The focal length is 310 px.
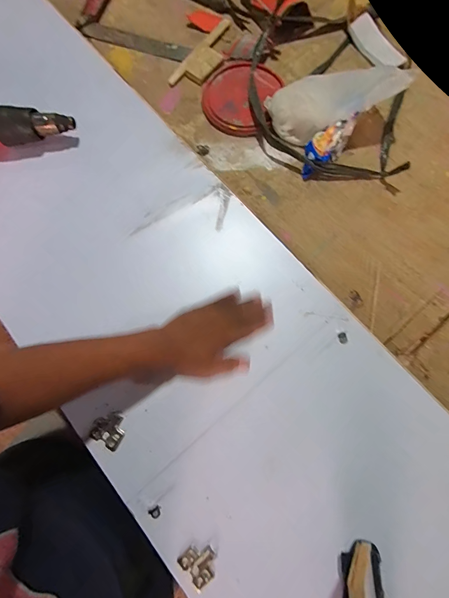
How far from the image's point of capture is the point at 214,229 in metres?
0.575

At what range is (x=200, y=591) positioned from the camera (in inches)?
17.16

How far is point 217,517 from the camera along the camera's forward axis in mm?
462

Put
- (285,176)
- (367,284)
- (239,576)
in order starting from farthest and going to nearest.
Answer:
(285,176), (367,284), (239,576)

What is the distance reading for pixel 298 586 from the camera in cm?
44.4

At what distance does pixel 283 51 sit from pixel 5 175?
656 millimetres

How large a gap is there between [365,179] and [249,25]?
1.557ft

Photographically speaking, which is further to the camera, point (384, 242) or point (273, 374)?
point (384, 242)

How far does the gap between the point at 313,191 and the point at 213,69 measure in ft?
1.171

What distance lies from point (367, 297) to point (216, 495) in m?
0.415

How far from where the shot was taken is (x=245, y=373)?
50.8cm

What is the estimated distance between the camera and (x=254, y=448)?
493 mm

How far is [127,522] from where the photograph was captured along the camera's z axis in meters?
0.464

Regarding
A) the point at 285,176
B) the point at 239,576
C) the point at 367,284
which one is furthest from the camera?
the point at 285,176

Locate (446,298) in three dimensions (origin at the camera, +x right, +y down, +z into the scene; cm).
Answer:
(40.1, -0.1, 56.3)

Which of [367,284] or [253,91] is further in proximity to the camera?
[253,91]

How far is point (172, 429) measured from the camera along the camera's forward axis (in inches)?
19.58

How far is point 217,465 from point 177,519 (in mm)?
94

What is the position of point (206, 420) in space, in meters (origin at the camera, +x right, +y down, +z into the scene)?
(-0.029, 0.192, 0.493)

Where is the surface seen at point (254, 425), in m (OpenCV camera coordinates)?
(0.048, 0.203, 0.499)

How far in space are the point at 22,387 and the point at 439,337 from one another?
639mm

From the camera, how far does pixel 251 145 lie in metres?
0.644
